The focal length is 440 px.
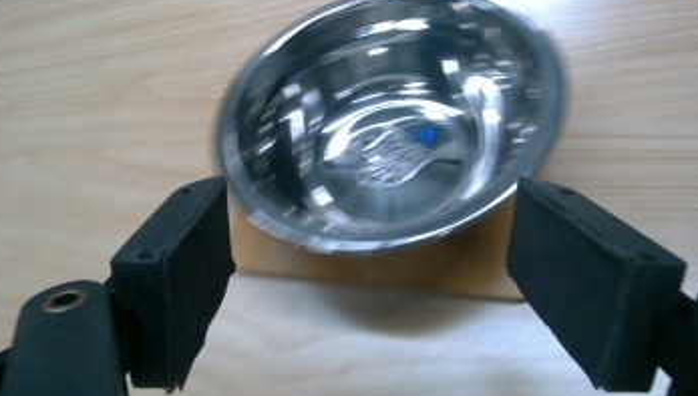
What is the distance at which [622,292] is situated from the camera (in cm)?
7.0

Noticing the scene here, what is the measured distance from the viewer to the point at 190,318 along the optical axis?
7.6 centimetres

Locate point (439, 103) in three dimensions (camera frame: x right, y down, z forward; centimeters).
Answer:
(4.2, -4.4, 20.4)

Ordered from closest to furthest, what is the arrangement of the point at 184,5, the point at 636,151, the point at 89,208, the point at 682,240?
the point at 682,240 → the point at 636,151 → the point at 89,208 → the point at 184,5

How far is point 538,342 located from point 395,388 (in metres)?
0.053

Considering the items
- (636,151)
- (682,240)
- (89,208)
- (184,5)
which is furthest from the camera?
(184,5)

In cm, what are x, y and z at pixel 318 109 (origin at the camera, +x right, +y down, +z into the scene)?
(-1.5, -4.3, 21.0)

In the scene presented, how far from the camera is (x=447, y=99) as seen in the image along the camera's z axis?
7.97 inches

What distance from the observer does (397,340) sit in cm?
16.8

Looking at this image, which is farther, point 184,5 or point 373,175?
point 184,5

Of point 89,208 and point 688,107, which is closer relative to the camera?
point 688,107

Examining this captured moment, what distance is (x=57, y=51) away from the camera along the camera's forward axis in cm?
37.2

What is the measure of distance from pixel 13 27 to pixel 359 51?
42.9cm

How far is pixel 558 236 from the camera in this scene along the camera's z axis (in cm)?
8.5

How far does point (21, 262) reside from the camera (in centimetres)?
24.1

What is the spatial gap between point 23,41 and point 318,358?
17.14 inches

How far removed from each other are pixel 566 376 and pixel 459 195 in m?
0.074

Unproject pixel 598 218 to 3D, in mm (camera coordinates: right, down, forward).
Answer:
(45, 4, 81)

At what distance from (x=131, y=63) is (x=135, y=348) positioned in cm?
31.5

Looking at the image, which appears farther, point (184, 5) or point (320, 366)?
point (184, 5)

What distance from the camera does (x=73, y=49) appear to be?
36.5 cm

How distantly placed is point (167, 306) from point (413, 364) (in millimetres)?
116

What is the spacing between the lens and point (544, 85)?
0.164 m
